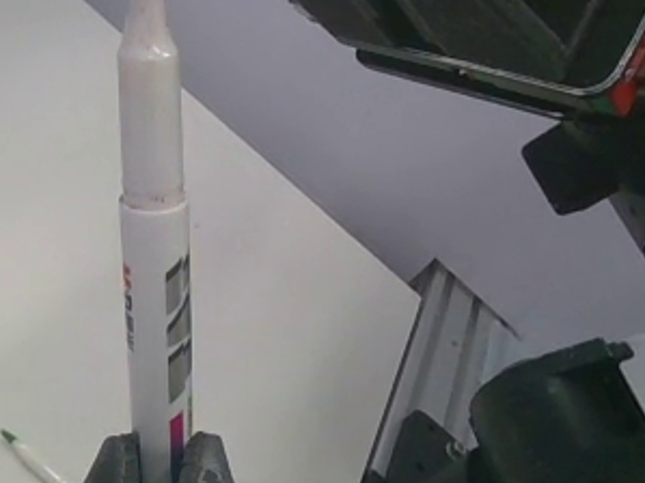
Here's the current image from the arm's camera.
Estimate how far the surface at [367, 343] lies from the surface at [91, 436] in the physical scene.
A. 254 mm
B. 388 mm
A
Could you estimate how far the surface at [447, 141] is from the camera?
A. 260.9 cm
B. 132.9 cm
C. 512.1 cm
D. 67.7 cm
D
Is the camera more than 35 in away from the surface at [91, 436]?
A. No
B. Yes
A
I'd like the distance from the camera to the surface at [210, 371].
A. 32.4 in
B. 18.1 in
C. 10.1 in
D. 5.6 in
B
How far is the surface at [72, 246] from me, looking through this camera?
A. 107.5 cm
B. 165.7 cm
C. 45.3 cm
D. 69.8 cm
C
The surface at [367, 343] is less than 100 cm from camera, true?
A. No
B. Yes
B
